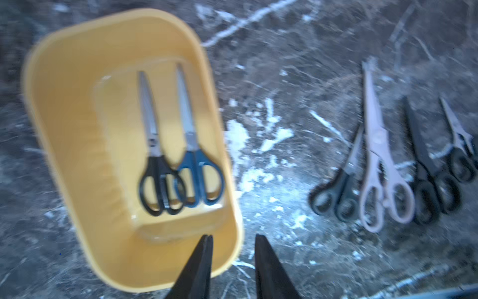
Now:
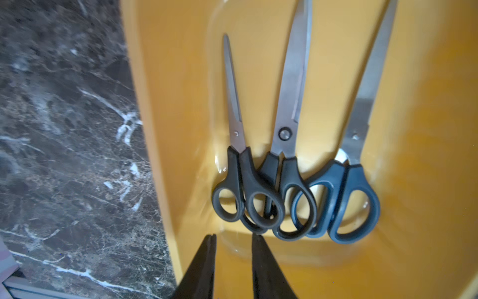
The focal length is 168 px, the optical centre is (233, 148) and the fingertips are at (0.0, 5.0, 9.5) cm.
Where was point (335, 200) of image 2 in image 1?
[194, 176]
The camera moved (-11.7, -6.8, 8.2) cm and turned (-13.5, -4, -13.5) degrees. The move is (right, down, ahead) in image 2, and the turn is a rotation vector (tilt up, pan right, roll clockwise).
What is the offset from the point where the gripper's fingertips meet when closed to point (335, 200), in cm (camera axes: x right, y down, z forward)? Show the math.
Match in image 1: (194, 176)
Lens distortion: small
Corrected for the turn = (194, 176) rotated by (13.5, 4, 13.5) degrees = (206, 128)
Disparity in x = 206 - 335 = -129 px
Pixels from centre = 206 - 233 = -27 px
Depth = (focal length * move right - pixels from centre * move ahead) / disparity = (168 * (-11.7) - (-27) * 8.2) / (-129) = (-1965.6 - (-221.4)) / (-129) = -1744.2 / (-129) = 13.5 cm
Right of the camera: about 8.2 cm
Down from the camera: about 4.0 cm
From the fingertips = (right, down, depth) - fingertips = (8.2, 4.0, 13.5) - (0.0, 5.0, 9.5) = (8.2, -1.0, 4.0) cm
Between the fingers? no
